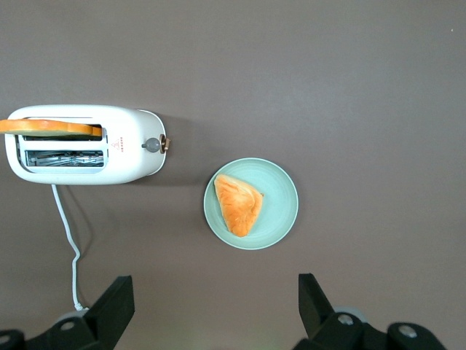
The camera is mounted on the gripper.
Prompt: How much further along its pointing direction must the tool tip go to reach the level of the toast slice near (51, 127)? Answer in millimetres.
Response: roughly 238 millimetres

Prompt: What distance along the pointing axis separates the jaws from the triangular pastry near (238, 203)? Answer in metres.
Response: roughly 0.409 metres

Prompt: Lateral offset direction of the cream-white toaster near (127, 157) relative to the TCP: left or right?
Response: left

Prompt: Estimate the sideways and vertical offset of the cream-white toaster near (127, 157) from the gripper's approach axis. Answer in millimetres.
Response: left: 165 millimetres and up: 44 millimetres

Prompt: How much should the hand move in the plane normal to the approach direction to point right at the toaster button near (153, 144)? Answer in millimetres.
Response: left: 128 millimetres and up: 65 millimetres

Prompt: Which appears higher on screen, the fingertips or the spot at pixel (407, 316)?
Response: the fingertips

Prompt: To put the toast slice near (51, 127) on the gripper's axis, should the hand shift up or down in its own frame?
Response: up

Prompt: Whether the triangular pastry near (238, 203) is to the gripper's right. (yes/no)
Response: yes

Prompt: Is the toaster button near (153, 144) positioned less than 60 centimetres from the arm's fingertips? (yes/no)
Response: yes

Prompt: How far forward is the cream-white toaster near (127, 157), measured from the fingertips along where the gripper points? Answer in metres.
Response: roughly 0.299 metres

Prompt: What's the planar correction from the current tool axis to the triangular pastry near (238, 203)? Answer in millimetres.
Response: right: 12 millimetres and down: 56 millimetres

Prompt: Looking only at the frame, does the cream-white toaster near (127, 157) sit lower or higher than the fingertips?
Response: higher

